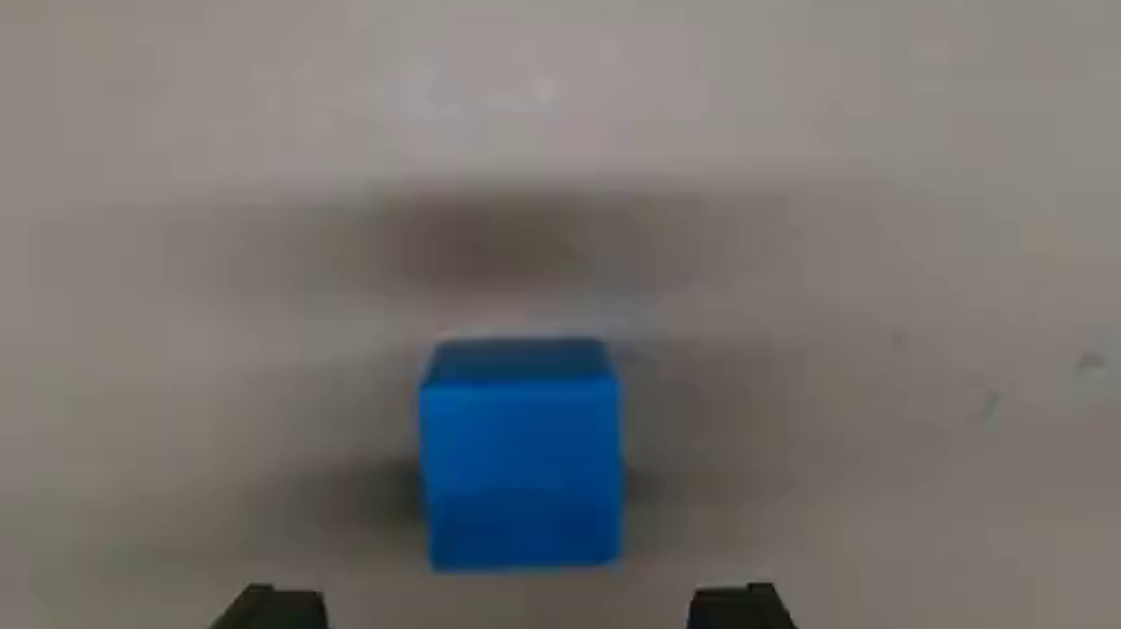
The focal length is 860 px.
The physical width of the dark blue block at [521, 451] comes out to 5 centimeters.
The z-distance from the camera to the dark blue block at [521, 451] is 21 centimeters.
